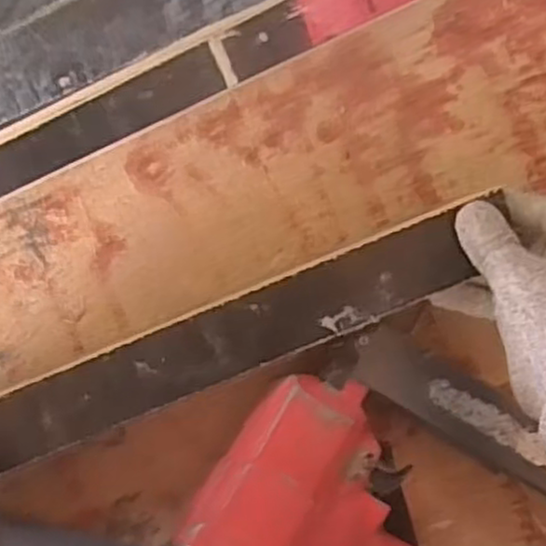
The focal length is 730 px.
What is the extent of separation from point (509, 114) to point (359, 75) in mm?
105

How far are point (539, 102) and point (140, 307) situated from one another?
30.5cm

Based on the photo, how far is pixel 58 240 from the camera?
0.50 meters

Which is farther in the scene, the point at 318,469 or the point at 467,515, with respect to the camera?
the point at 467,515

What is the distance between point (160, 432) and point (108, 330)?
3.21 inches

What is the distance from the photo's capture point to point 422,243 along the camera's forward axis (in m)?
0.47

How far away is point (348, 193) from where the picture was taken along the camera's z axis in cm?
52.6

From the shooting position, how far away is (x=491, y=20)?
53.1cm

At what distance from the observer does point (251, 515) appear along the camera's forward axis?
43.4 cm

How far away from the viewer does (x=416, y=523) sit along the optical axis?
527 mm

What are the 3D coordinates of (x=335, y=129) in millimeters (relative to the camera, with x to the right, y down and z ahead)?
(40, -95, 525)

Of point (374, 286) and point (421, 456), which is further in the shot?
point (421, 456)

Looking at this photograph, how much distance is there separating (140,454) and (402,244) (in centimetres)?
22.7

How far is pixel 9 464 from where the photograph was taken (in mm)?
444

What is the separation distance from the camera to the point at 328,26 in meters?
0.50

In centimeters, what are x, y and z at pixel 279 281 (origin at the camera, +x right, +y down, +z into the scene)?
(0.3, 0.7, 45.6)

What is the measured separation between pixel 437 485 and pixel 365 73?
11.60 inches

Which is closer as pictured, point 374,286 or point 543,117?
point 374,286

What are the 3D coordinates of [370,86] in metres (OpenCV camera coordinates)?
(0.062, -0.123, 0.525)

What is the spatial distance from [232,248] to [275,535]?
0.20 m

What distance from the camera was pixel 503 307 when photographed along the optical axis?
0.42 metres
